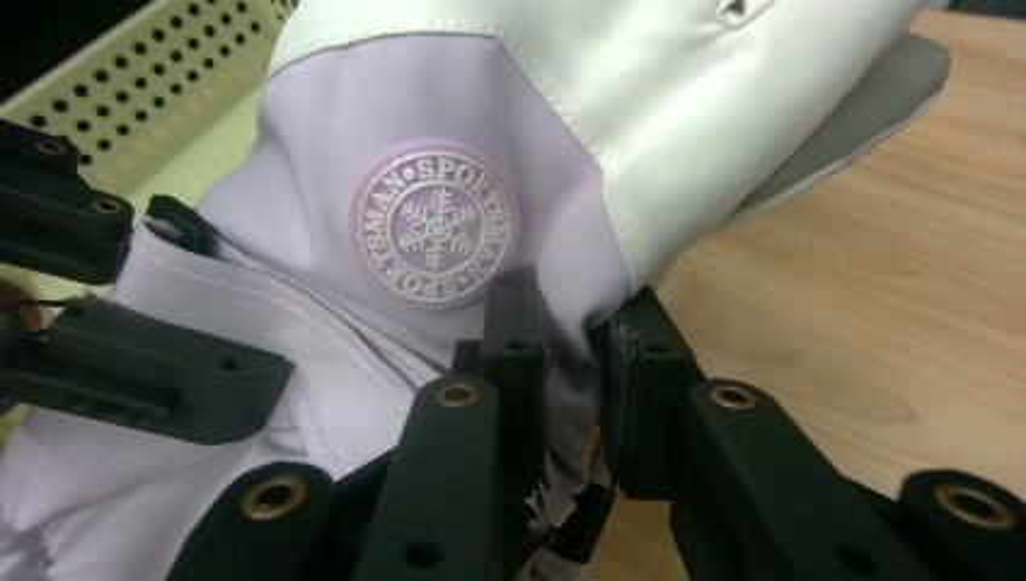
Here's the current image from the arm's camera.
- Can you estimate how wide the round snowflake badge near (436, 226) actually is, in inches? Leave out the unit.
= 1.0
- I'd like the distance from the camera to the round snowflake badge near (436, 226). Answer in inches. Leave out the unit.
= 3.6
